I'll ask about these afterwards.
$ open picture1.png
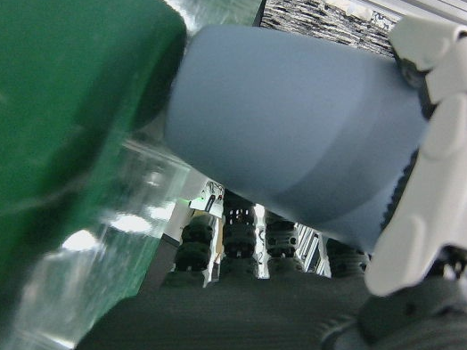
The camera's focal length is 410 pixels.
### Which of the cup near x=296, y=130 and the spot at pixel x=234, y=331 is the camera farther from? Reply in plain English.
The cup near x=296, y=130 is more distant.

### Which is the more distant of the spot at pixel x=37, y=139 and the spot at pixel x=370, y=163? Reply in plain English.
The spot at pixel x=370, y=163 is more distant.

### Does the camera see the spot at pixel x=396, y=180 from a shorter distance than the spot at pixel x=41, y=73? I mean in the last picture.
No

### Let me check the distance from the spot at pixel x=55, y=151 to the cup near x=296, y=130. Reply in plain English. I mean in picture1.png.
109 mm

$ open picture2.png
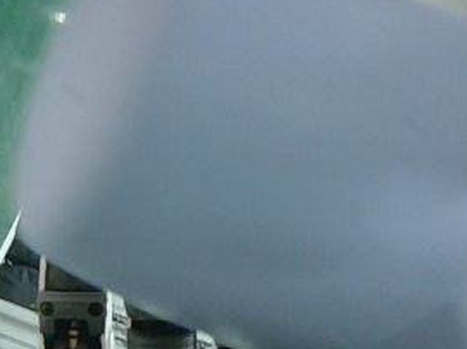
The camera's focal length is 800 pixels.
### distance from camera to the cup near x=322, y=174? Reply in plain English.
174 mm, roughly.

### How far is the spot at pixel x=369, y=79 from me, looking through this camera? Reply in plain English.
It's 170 mm away.

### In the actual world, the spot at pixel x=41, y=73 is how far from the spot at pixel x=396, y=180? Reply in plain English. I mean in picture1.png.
About 158 mm apart.

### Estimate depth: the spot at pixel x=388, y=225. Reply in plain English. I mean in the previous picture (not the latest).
About 114 mm.

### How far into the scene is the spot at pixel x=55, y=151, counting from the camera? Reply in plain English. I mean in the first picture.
Looks like 130 mm.

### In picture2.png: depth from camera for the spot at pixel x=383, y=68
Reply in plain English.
I'd say 171 mm.

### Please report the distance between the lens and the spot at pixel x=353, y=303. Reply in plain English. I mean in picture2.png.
183 mm or so.

